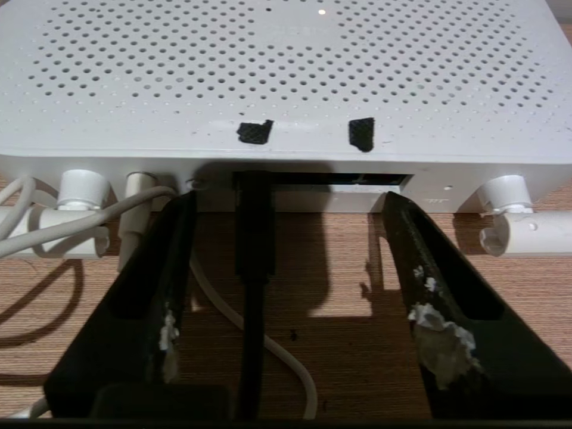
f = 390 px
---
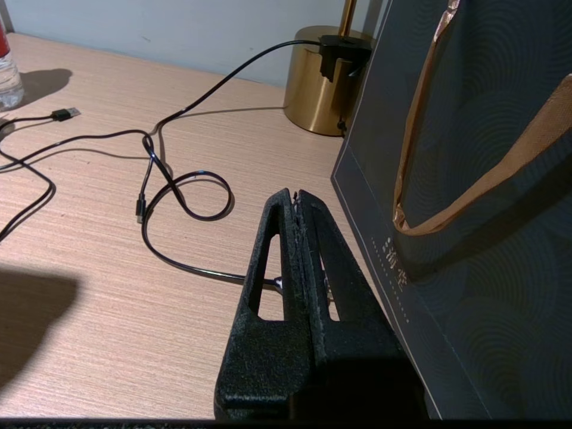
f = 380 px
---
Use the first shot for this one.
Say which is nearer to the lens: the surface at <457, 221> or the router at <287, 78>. The router at <287, 78>
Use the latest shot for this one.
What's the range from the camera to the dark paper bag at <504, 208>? Approx. 22cm
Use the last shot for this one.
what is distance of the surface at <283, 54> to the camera Approx. 58cm
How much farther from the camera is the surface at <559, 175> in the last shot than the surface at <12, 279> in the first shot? 7cm
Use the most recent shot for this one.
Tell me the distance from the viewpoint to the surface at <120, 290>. Approx. 31cm
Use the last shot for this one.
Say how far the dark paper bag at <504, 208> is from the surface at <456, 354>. Approx. 11cm
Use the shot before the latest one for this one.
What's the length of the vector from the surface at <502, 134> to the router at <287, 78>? Approx. 6cm
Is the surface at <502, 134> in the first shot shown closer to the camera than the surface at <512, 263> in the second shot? Yes
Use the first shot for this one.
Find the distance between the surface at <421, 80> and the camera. Approx. 12cm
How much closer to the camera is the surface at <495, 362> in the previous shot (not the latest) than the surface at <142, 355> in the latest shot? 21cm
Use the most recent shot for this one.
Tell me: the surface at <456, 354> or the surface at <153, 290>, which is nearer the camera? The surface at <456, 354>
